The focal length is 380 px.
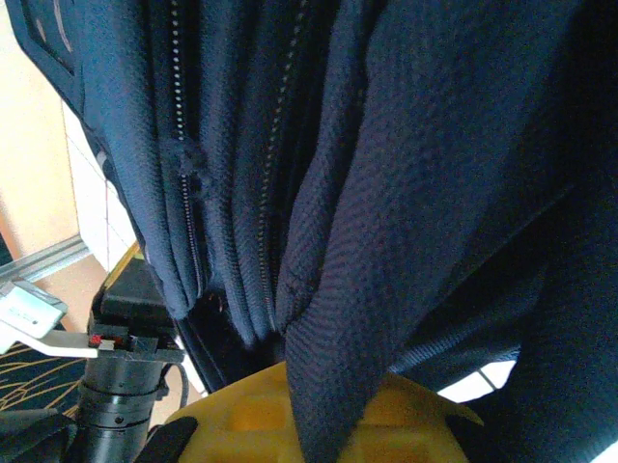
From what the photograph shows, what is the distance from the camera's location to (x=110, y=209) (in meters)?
0.563

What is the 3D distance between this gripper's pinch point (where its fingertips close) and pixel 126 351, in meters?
0.227

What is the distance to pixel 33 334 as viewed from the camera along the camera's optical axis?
0.262 metres

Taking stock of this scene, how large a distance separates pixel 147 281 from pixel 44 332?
0.075 meters

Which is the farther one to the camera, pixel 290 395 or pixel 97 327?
pixel 97 327

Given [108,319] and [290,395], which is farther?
[108,319]

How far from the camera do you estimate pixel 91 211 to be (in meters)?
0.636

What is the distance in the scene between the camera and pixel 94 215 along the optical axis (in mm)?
632

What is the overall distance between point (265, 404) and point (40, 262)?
0.891 metres

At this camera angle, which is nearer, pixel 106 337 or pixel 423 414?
pixel 423 414

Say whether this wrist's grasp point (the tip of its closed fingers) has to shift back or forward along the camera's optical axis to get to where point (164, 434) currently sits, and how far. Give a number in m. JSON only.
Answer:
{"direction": "back", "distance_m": 0.034}

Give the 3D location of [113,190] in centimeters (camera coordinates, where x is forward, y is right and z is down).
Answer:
(51.9, -26.7, -6.2)

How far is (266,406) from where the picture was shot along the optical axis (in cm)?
7.0

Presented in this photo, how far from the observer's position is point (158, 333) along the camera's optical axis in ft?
0.933

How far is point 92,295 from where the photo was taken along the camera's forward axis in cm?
80.8

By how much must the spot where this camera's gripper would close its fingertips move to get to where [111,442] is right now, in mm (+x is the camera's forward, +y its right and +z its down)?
(186, -148, 118)

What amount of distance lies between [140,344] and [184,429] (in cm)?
23.9

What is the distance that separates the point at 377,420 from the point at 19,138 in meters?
0.648

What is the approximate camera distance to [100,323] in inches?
10.51

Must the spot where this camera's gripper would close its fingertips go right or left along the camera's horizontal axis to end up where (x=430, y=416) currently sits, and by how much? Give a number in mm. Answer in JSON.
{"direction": "right", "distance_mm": 18}

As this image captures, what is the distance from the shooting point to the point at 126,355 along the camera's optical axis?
27.2 centimetres

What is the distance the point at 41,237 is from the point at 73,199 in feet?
0.370

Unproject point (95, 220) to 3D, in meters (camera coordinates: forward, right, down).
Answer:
(0.643, -0.362, -0.026)

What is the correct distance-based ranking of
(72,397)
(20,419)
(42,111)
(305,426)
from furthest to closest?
(72,397) → (42,111) → (20,419) → (305,426)

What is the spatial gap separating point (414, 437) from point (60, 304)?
305mm

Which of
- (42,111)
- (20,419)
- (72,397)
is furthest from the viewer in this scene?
(72,397)

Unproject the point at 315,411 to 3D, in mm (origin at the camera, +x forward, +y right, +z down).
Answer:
(65, 1, 30)
